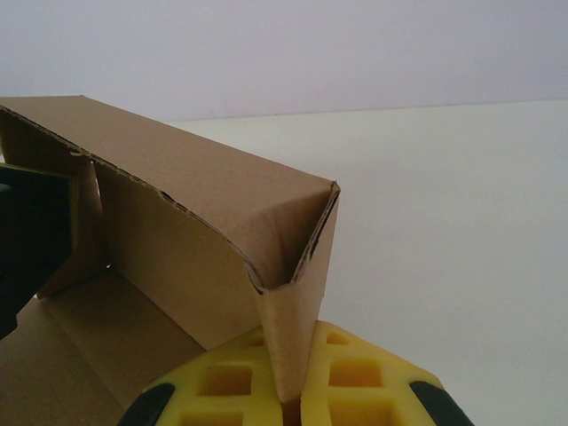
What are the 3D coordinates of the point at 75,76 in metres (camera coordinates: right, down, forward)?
(-0.336, -0.217, 0.549)

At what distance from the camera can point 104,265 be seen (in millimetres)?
225

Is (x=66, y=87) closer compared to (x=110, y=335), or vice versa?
(x=110, y=335)

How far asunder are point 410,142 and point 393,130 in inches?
1.31

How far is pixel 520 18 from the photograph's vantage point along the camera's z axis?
37.5 cm

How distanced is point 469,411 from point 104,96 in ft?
2.091

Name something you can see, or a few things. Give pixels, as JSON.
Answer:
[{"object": "box", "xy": [178, 204]}]

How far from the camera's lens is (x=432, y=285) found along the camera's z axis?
1.031 ft

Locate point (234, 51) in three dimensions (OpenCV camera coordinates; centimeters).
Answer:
(-6.9, -21.8, 46.6)

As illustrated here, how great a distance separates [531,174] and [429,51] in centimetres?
18.6

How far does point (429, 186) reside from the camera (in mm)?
386

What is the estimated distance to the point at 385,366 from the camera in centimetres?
6.9

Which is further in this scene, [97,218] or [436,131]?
[436,131]

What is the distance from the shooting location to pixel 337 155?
17.73 inches

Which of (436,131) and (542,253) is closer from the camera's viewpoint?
(542,253)

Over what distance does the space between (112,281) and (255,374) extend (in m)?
0.183

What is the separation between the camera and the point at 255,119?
54.2 centimetres

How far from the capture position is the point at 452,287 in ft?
1.014
